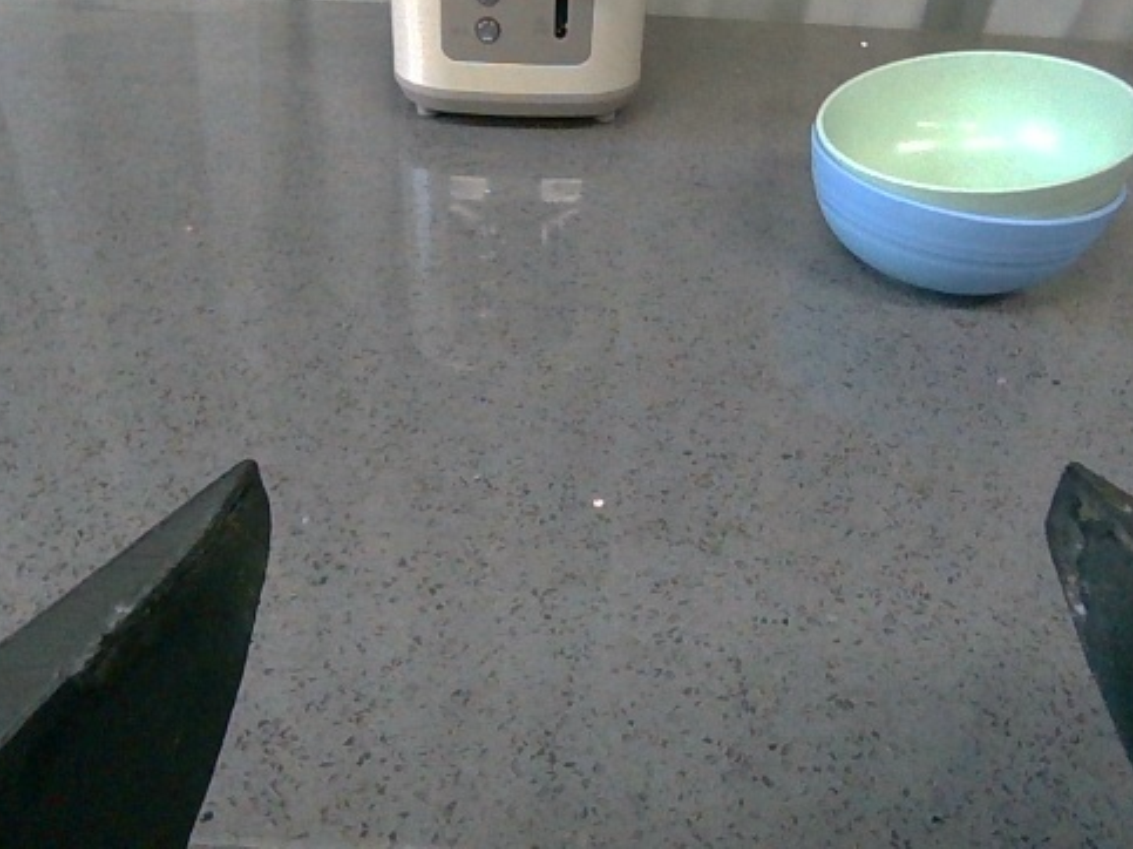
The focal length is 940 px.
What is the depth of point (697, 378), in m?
0.364
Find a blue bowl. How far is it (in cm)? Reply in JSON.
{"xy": [934, 249], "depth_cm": 38.2}
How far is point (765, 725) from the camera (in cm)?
24.0
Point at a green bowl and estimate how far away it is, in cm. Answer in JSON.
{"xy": [1023, 134], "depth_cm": 45.3}
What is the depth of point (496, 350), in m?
0.374
